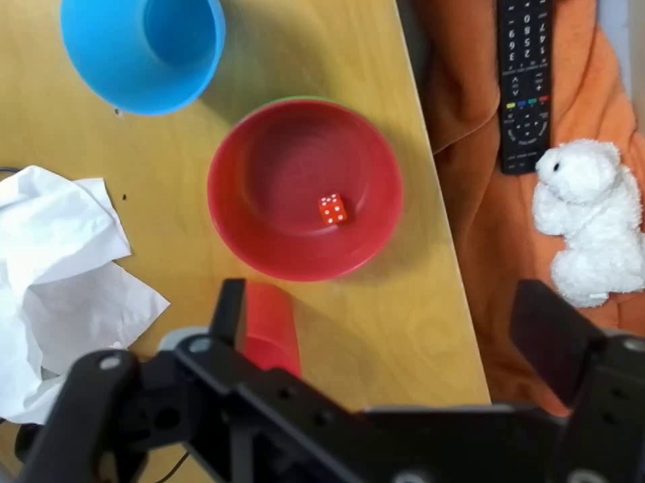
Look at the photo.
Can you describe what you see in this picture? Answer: A wooden table holds a red bowl with a die in it, a blue cup, a red object and a crumpled white tissue, while a black remote and a fluffy white toy lie on orange fabric beside it.
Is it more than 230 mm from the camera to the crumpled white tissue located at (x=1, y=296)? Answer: yes
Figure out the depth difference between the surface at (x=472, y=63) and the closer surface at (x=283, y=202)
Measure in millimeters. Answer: The difference in camera distance, the surface at (x=472, y=63) minus the surface at (x=283, y=202), is 141 mm.
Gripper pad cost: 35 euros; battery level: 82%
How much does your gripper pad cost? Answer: 35 euros.
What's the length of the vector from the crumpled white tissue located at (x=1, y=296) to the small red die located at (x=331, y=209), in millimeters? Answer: Between the crumpled white tissue located at (x=1, y=296) and the small red die located at (x=331, y=209), the distance is 233 mm.
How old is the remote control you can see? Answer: I can't tell its age.
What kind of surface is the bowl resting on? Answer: It's on a light wooden tabletop.
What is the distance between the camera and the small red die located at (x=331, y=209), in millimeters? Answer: In camera coordinates, the small red die located at (x=331, y=209) has a depth of 342 mm.
